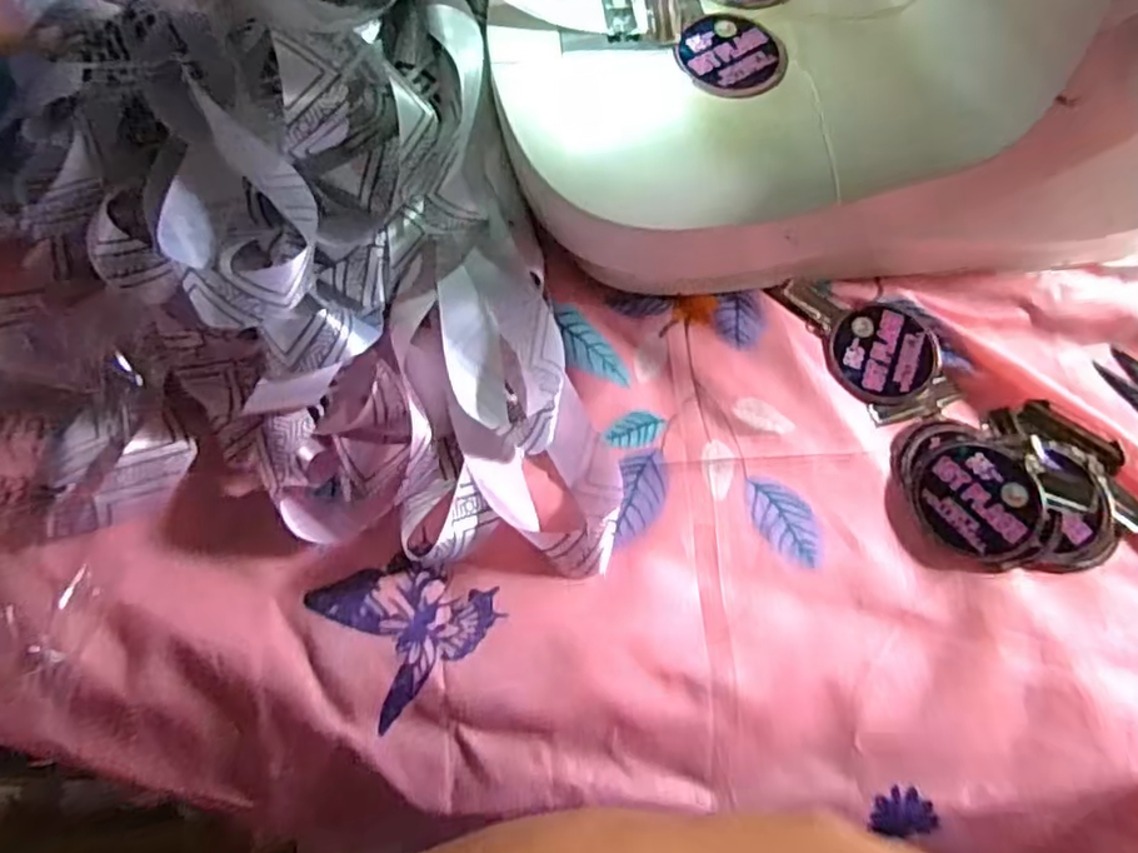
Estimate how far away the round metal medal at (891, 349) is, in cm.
37.0
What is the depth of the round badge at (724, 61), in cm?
35.8
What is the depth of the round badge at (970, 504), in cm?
32.9
